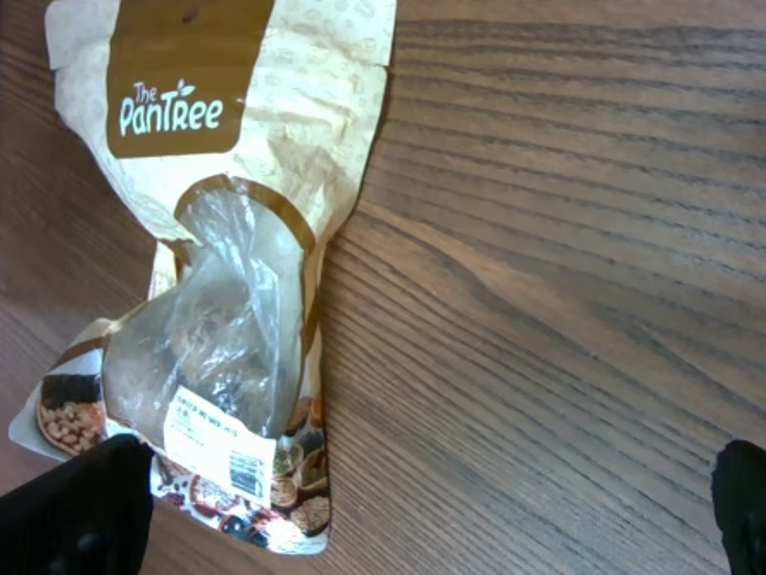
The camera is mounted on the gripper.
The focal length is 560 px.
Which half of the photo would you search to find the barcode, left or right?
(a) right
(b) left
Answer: (b) left
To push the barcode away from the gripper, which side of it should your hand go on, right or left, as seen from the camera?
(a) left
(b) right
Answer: (b) right
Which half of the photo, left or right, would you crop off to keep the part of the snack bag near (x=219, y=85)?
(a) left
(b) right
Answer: (b) right
